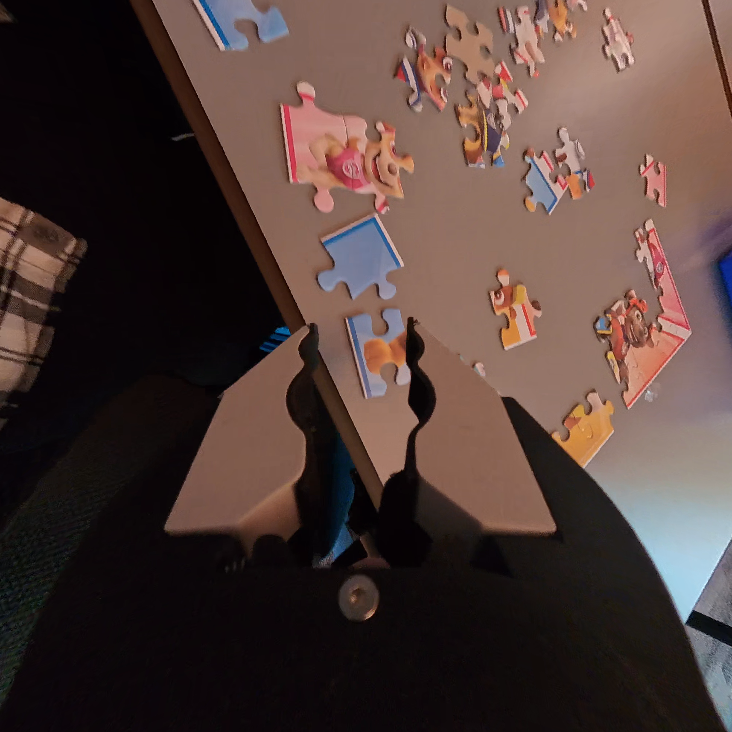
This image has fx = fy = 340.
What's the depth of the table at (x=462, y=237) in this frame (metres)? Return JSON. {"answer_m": 0.213}
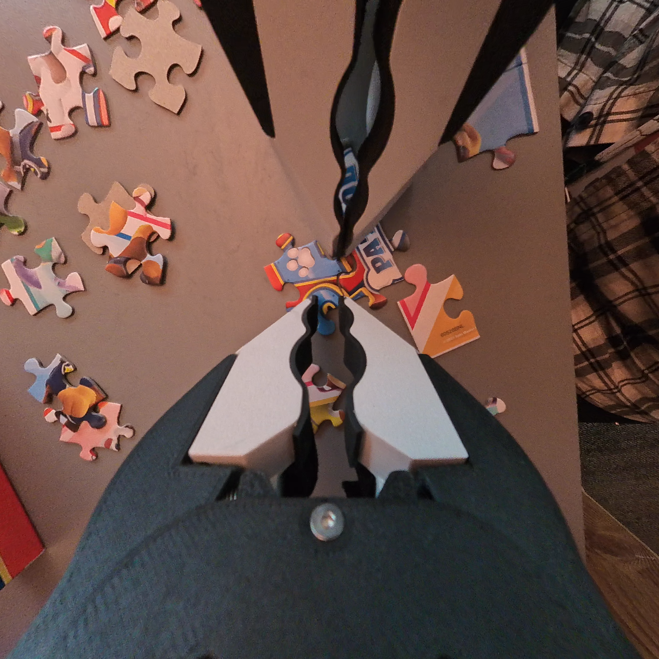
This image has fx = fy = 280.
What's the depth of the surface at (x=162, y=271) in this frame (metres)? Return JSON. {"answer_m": 0.158}
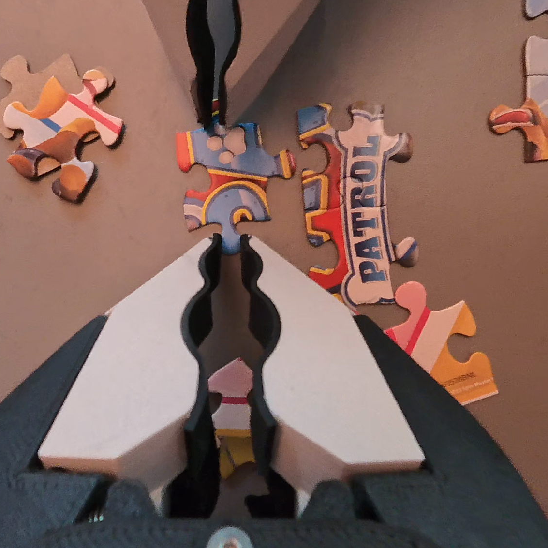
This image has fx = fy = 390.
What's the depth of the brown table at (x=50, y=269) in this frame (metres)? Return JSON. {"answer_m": 0.148}
